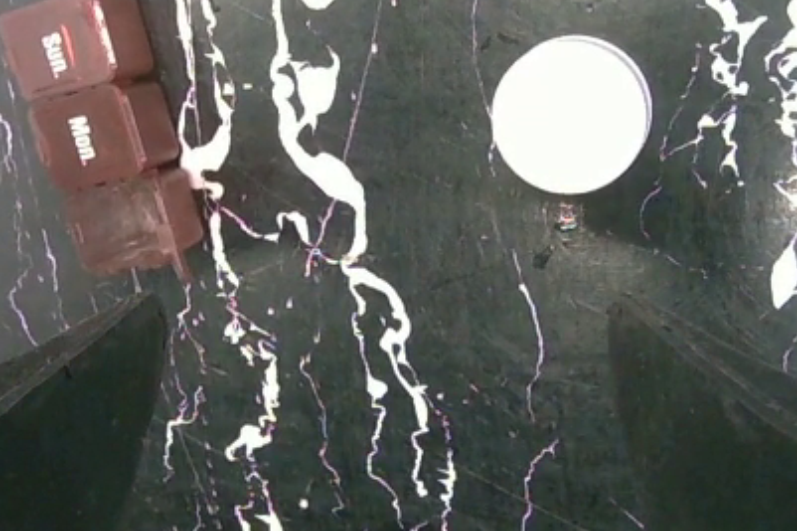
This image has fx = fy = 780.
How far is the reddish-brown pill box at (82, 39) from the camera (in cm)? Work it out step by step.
True span: about 4.4 cm
Opposite edges: (8, 60), (144, 23)
Apparent span = sqrt((144 - 8)^2 + (60 - 23)^2) = 141 px
Distance = focal length * true span / apparent span = 780 * 4.4 / 141 = 24.3 cm
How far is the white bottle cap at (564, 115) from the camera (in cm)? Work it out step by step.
True span: about 3.9 cm
Opposite edges: (491, 115), (650, 115)
Apparent span = 650 - 491 = 159 px
Distance = focal length * true span / apparent span = 780 * 3.9 / 159 = 19.1 cm
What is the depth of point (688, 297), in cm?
20.9
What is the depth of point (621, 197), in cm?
20.9
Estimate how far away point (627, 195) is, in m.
0.21
